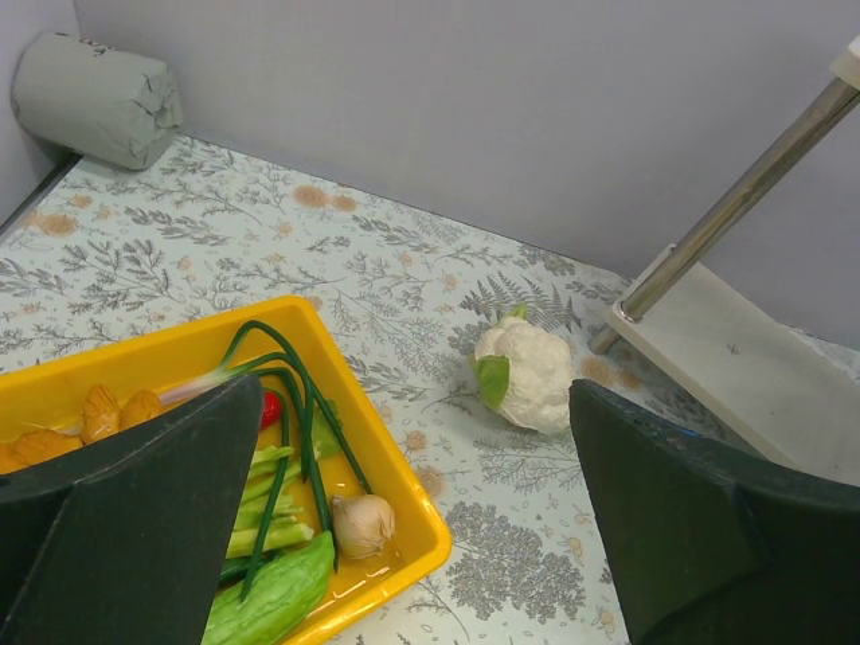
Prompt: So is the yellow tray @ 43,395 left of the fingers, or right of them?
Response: left

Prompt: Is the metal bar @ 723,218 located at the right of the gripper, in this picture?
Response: yep

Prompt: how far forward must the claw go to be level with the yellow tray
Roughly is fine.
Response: 11 cm

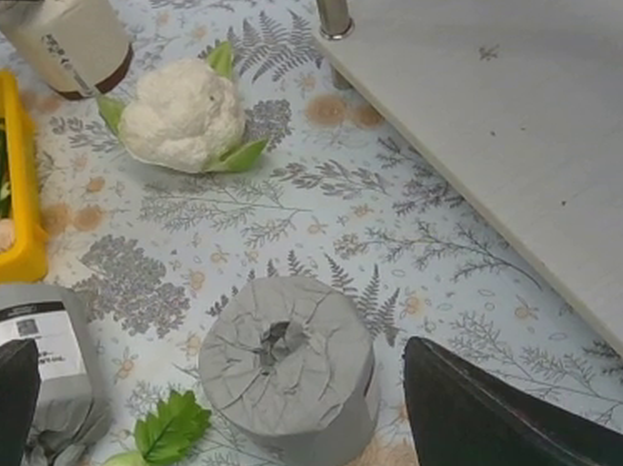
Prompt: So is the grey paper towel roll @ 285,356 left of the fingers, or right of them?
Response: right

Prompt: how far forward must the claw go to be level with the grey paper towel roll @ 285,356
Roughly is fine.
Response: 13 cm

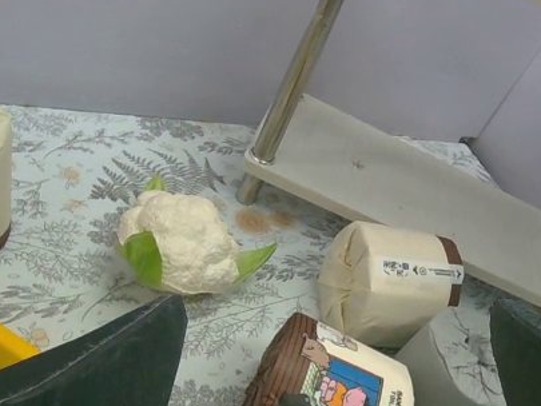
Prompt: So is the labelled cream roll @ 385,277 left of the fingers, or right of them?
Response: right

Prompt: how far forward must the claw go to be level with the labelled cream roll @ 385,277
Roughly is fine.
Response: 21 cm

